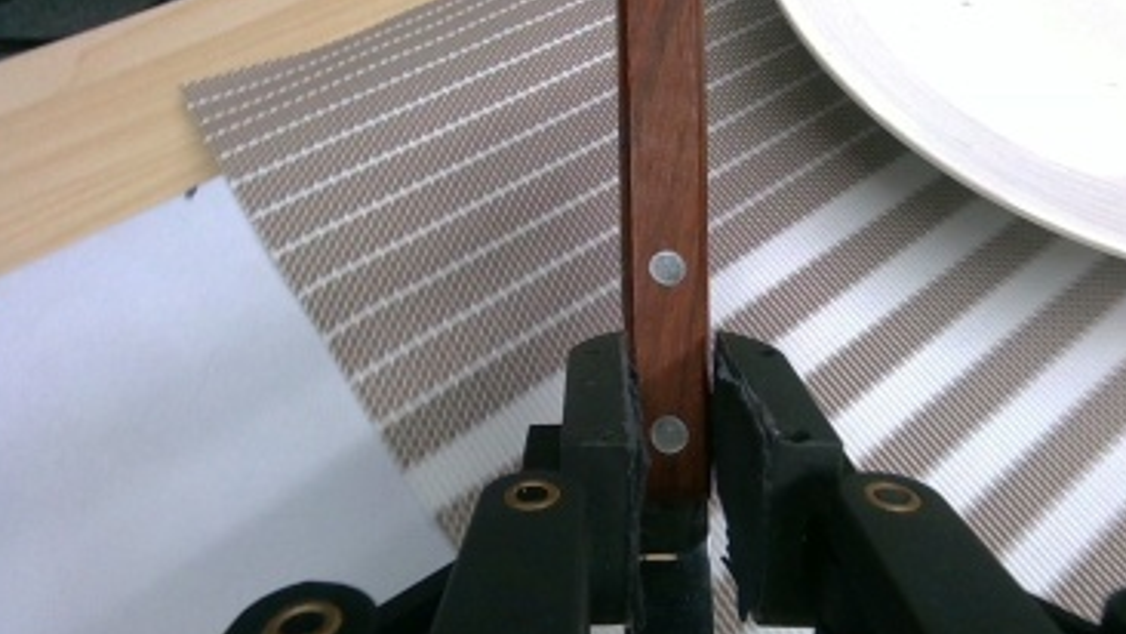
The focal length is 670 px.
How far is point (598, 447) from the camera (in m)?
0.074
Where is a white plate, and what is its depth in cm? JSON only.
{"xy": [1072, 87], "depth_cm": 20.0}
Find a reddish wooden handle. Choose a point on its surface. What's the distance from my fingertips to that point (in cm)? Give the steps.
Where the fingertips would meet: pixel (669, 392), depth ≈ 11.4 cm
Reddish wooden handle: pixel (659, 13), depth ≈ 9.1 cm
Ahead = object depth - fingertip depth = 9.1 - 11.4 = -2.3 cm
Right of the fingertips ≈ -0.3 cm
Down from the fingertips ≈ -5.3 cm
Distance = √(ahead² + right² + down²) = √((-2.3)² + (-0.3)² + (-5.3)²) = 5.8 cm
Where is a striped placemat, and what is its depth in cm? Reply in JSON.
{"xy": [1035, 373], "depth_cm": 16.6}
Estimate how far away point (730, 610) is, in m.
0.137
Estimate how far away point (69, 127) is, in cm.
19.0
